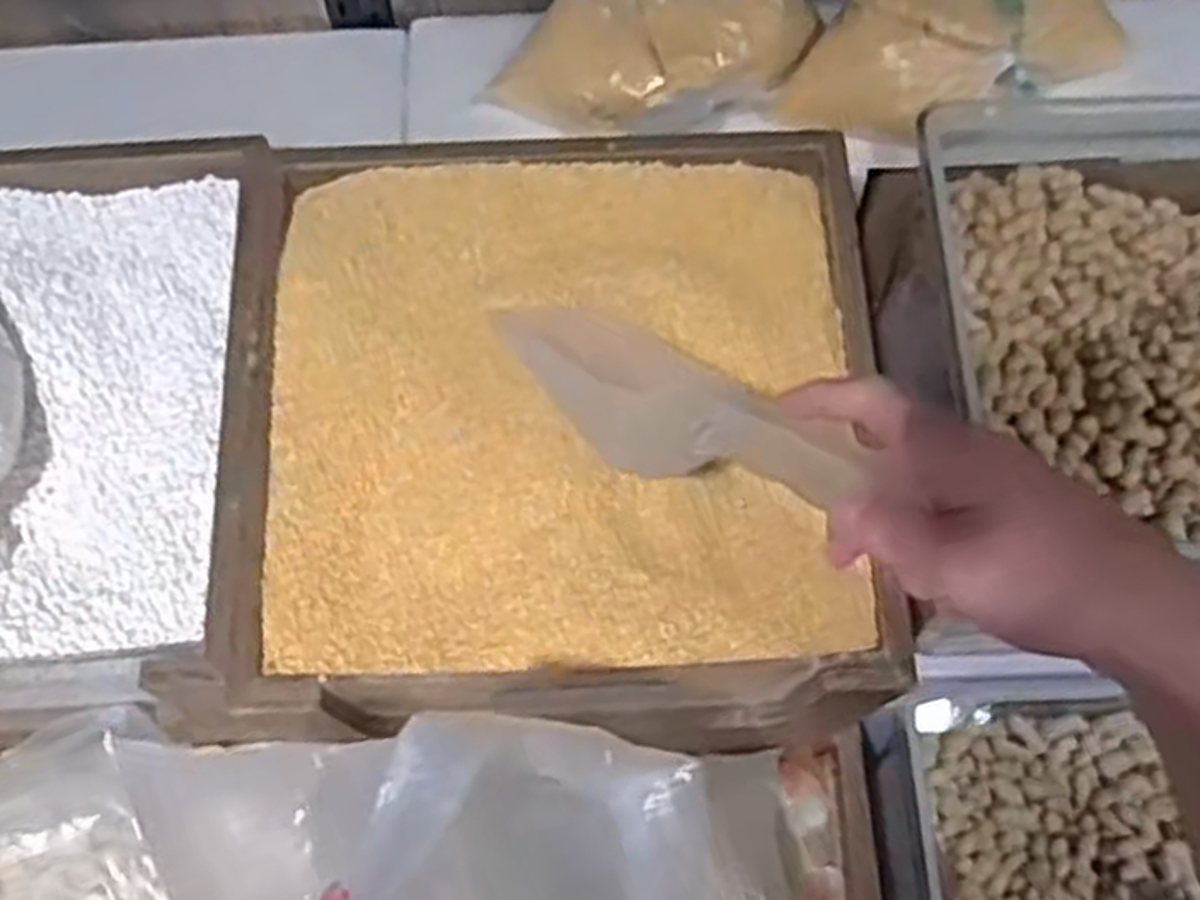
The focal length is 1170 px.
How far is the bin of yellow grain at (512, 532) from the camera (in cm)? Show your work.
Edges: (212, 608), (911, 608)
Real span: about 40.3 cm
Span in pixels = 911 - 212 = 699 px
Depth = focal length * real span / span in pixels = 1170 * 40.3 / 699 = 67.5 cm
